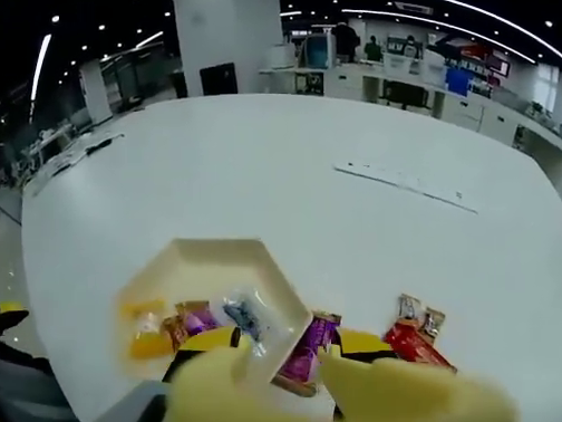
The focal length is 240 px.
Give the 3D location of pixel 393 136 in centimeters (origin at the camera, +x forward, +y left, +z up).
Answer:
(57.3, -30.4, 20.8)

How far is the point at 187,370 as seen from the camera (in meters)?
0.058

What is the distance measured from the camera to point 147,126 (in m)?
0.914

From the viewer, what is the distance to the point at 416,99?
246.3 centimetres

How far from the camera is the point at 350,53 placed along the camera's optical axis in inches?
129.23

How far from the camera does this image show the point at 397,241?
0.290 m

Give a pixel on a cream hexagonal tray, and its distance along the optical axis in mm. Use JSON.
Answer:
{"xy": [219, 258], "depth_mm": 275}

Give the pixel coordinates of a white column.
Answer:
(219, 24)

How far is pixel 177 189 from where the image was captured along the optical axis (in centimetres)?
43.8

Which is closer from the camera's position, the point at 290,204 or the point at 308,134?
the point at 290,204

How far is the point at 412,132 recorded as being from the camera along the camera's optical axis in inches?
23.77

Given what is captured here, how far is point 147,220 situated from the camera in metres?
0.369

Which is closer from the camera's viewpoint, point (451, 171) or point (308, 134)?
point (451, 171)

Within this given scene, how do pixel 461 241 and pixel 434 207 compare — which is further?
pixel 434 207

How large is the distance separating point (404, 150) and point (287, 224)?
379 mm

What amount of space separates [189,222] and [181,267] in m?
0.096

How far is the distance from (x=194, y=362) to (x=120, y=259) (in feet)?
1.066

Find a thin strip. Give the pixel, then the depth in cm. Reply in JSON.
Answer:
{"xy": [403, 184], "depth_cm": 39.1}

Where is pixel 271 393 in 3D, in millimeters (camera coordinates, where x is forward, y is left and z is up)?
(163, 10, -161)

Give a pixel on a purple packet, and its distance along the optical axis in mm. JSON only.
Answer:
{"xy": [197, 317], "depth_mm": 198}

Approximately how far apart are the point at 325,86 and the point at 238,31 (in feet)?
4.137
